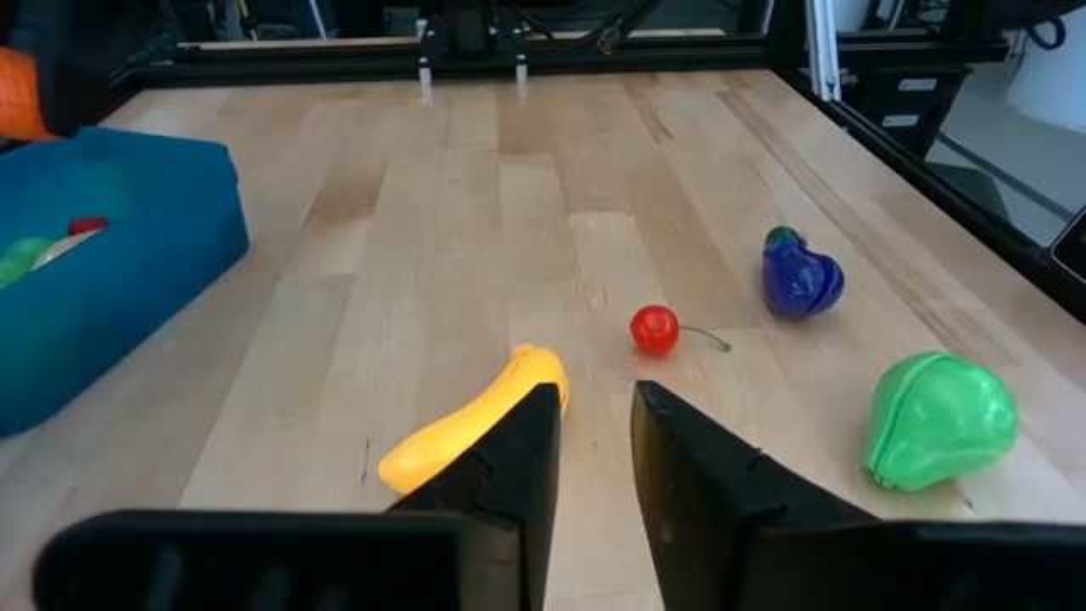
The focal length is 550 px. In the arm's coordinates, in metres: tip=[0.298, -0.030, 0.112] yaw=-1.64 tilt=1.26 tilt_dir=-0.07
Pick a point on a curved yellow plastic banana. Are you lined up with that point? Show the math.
Curved yellow plastic banana: at (431, 448)
Where the gripper would land if lowered straight down: below the picture
Gap right in the picture ≈ -0.056 m
Gap up in the picture ≈ 0.061 m
Picture right, in the arm's axes = (cos(yaw), sin(yaw)) = (cos(-1.64), sin(-1.64)) = (-0.069, -0.998)
Picture up, in the arm's axes = (-sin(yaw), cos(yaw)) = (0.998, -0.069)
Move = gap right × picture right + gap up × picture up = -0.056 × (-0.069, -0.998) + 0.061 × (0.998, -0.069) = (0.065, 0.052) m
Goal = tip + move = (0.298, -0.030) + (0.065, 0.052) = (0.363, 0.022) m
Length of the move = √(0.065² + 0.052²) = 0.083 m
Lined up (within 0.02 m)? 0.083 ≥ 0.02, so no
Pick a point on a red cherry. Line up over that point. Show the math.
Red cherry: at (654, 325)
Where the gripper would land if lowered straight down: below the picture
Gap right in the picture ≈ 0.042 m
Gap up in the picture ≈ 0.142 m
Picture right, in the arm's axes = (cos(yaw), sin(yaw)) = (cos(-1.64), sin(-1.64)) = (-0.069, -0.998)
Picture up, in the arm's axes = (-sin(yaw), cos(yaw)) = (0.998, -0.069)
Move = gap right × picture right + gap up × picture up = 0.042 × (-0.069, -0.998) + 0.142 × (0.998, -0.069) = (0.139, -0.052) m
Goal = tip + move = (0.298, -0.030) + (0.139, -0.052) = (0.437, -0.082) m
Length of the move = √(0.139² + (-0.052)²) = 0.148 m
Lined up before moving (within 0.02 m)? 0.148 ≥ 0.02, so no
